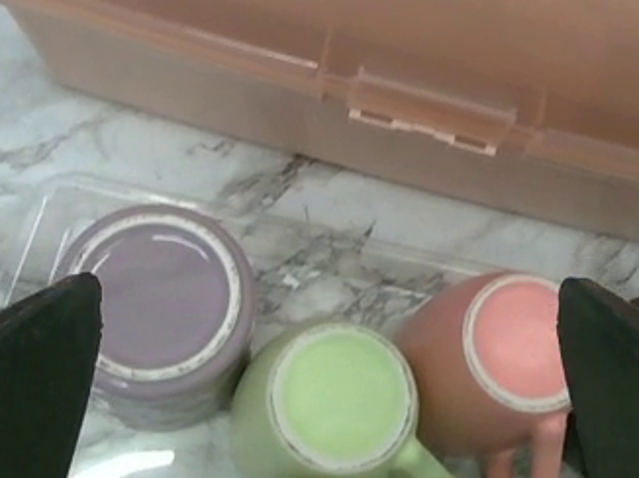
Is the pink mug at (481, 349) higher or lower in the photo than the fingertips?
In the photo, the pink mug at (481, 349) appears lower than the fingertips.
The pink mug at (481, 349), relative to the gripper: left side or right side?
Right, as far as I can tell.
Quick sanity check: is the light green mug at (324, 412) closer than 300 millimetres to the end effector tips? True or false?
true
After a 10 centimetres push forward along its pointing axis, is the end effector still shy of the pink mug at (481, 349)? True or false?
false
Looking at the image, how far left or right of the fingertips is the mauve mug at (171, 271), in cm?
Approximately 7 centimetres to the left.
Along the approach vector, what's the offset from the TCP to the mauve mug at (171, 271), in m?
0.10 metres ahead.
